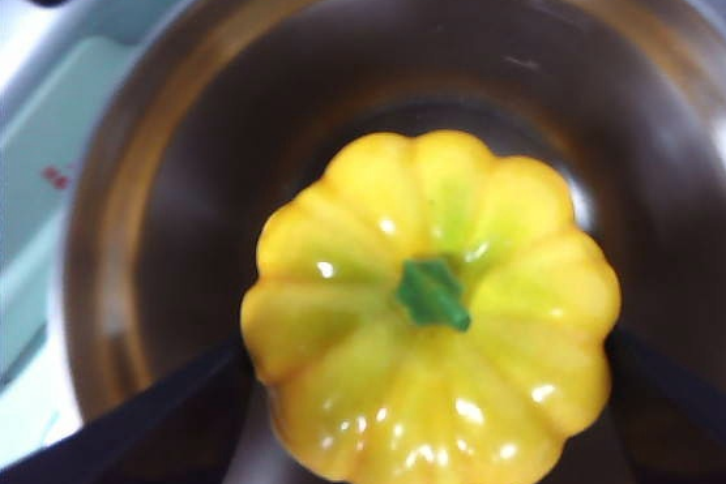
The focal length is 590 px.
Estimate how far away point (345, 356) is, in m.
0.098
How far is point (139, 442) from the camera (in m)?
0.081
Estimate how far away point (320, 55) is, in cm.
15.0
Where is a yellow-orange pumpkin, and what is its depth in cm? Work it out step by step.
Position in the image: (430, 315)
Opposite edges: (242, 327), (617, 311)
Span in pixels = sqrt((617 - 242)**2 + (327 - 311)**2) = 375 px
Actual span ~ 6.7 cm
Distance = focal length * actual span / span in pixels = 590 * 6.7 / 375 = 10.5 cm
